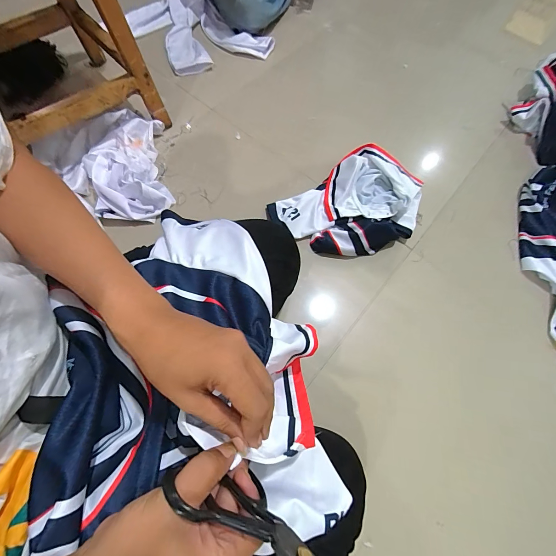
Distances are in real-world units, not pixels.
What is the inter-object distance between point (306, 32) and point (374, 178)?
60.1 centimetres

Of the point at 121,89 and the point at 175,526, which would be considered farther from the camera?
the point at 121,89

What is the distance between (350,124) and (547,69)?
0.545 meters

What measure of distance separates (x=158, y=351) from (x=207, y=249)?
0.678ft

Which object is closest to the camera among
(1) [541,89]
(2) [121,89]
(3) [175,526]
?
(3) [175,526]

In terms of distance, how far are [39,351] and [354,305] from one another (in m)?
0.474

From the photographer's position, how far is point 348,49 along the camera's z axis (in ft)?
2.783

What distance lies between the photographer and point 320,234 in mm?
622

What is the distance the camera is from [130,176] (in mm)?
643

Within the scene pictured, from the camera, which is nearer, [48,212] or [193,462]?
[193,462]

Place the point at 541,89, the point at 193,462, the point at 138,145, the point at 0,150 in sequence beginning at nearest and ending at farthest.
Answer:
1. the point at 193,462
2. the point at 0,150
3. the point at 138,145
4. the point at 541,89

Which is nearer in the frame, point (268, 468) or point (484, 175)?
point (268, 468)

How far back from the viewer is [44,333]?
0.951 feet

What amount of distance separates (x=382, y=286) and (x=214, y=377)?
1.440 ft

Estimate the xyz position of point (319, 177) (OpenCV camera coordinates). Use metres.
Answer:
(0.095, -0.232, 0.686)

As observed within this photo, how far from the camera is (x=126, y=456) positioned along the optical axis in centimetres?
29.3

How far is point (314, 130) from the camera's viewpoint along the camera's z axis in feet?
2.437

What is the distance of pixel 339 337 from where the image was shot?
1.814ft

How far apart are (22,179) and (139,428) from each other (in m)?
0.285

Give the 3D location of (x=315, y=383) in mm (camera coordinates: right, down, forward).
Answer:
(64, 179, 506)

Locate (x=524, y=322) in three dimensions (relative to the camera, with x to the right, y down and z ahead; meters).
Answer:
(0.466, 0.085, 0.565)

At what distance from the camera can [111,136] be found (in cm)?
66.6

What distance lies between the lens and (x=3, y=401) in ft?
0.790
